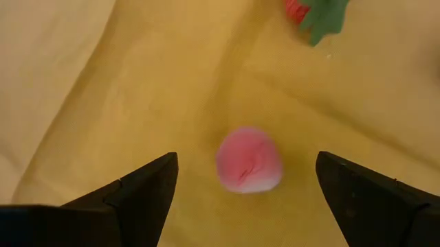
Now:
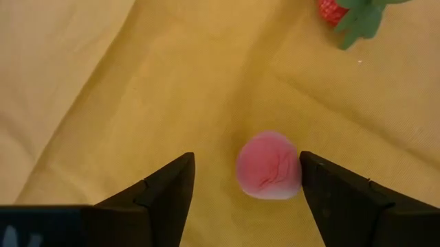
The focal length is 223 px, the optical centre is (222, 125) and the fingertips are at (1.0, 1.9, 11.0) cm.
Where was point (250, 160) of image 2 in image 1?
[229, 155]
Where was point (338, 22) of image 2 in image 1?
[302, 20]
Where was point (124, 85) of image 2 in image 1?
[106, 92]
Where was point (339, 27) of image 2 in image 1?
[304, 24]
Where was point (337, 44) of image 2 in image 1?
[307, 41]
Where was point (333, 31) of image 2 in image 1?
[299, 29]
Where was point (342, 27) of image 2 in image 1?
[307, 25]
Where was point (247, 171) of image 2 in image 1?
[226, 167]
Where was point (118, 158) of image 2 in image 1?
[104, 163]
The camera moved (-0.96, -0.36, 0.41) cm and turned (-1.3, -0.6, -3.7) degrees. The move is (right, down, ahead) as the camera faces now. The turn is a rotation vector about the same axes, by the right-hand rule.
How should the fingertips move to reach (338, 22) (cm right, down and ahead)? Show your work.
In image 1: (302, 20)
Lens distortion: small
Without the rotation = (302, 20) rotated by (1.3, 0.6, 3.7) degrees = (312, 19)
Disparity in x = 312 − 338 = -26 px
Pixels from centre = 312 − 222 = 90 px
Depth = (focal length × move right − pixels from centre × move ahead) ÷ disparity = (223 × (-0.96) − 90 × 0.41) ÷ (-26) = (-214.08 − 36.9) ÷ (-26) = -250.98 ÷ (-26) = 9.7 cm
Right of the camera = (x − centre x) × depth ÷ focal length = (338 − 222) × 9.7 ÷ 223 = 5.0 cm
Down from the camera = (y − centre y) × depth ÷ focal length = (22 − 125) × 9.7 ÷ 223 = -4.5 cm
Offset = (right, down, depth) − fingertips = (5.0, -4.5, 9.7) − (1.0, 1.9, 11.0) = (4.0, -6.4, -1.3) cm
If I closed now, would that point be between the fingertips? no
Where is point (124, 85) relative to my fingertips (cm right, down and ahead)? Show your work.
In image 1: (106, 92)
Lens distortion: small
Without the rotation = (106, 92) rotated by (1.3, 0.6, 3.7) degrees = (111, 80)
Disparity in x = 111 − 124 = -13 px
Pixels from centre = 111 − 222 = -111 px
Depth = (focal length × move right − pixels from centre × move ahead) ÷ disparity = (223 × (-0.96) − (-111) × 0.41) ÷ (-13) = (-214.08 − (-45.51)) ÷ (-13) = -168.57 ÷ (-13) = 13.0 cm
Right of the camera = (x − centre x) × depth ÷ focal length = (124 − 222) × 13.0 ÷ 223 = -5.7 cm
Down from the camera = (y − centre y) × depth ÷ focal length = (85 − 125) × 13.0 ÷ 223 = -2.3 cm
Offset = (right, down, depth) − fingertips = (-5.7, -2.3, 13.0) − (1.0, 1.9, 11.0) = (-6.7, -4.2, 2.0) cm
If I closed now, would that point be between the fingertips? no
